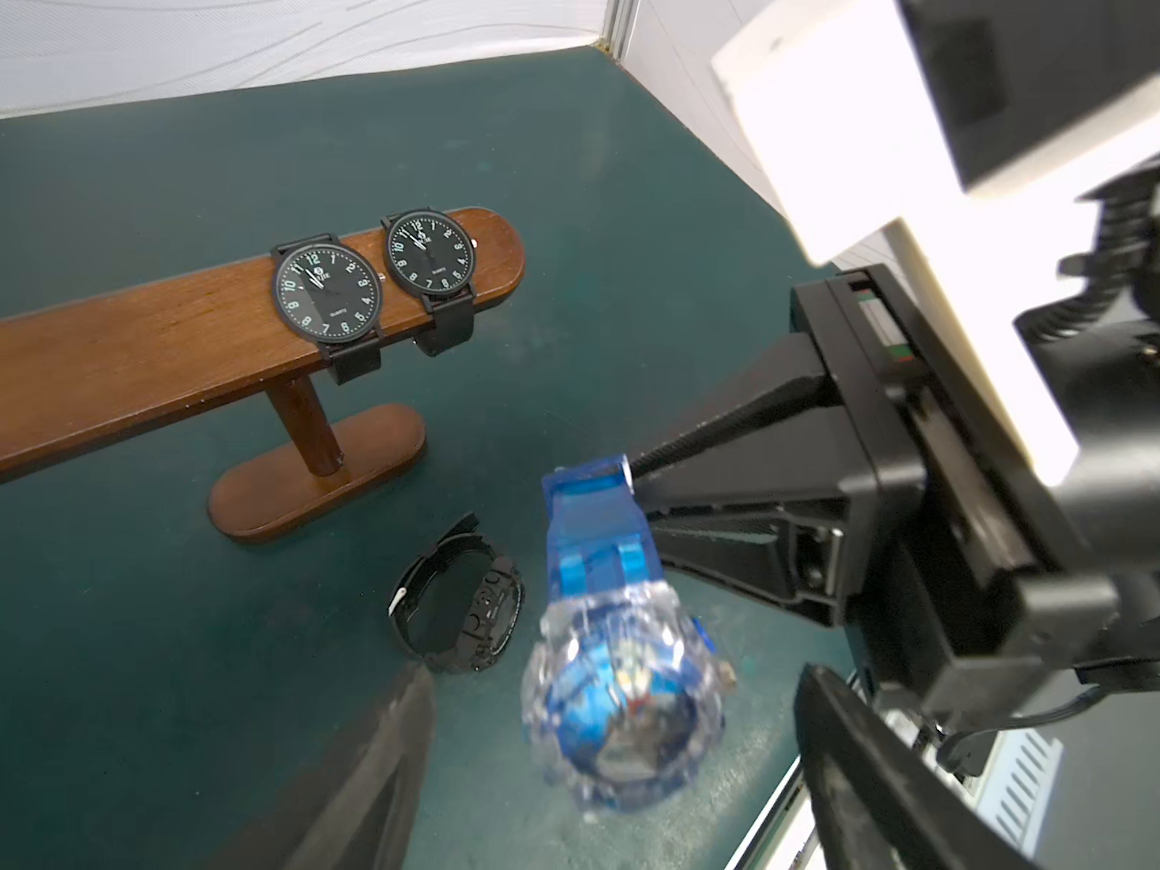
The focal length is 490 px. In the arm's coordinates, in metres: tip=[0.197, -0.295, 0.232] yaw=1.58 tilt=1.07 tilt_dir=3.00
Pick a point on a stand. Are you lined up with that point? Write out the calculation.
Stand: pixel (152, 330)
Going straight down, the gripper lands at: (614, 694)
Offset right in the image ≈ -0.155 m
Offset up in the image ≈ 0.113 m
Image right, in the arm's axes = (cos(yaw), sin(yaw)) = (cos(1.58), sin(1.58)) = (-0.009, 1.000)
Image up, in the arm's axes = (-sin(yaw), cos(yaw)) = (-1.000, -0.009)
Move = offset right × image right + offset up × image up = -0.155 × (-0.009, 1.000) + 0.113 × (-1.000, -0.009) = (-0.112, -0.156) m
New position = tip + move = (0.197, -0.295) + (-0.112, -0.156) = (0.085, -0.451) m
Distance to move = √((-0.112)² + (-0.156)²) = 0.192 m
Lined up (within 0.02 m)? 0.192 ≥ 0.02, so no
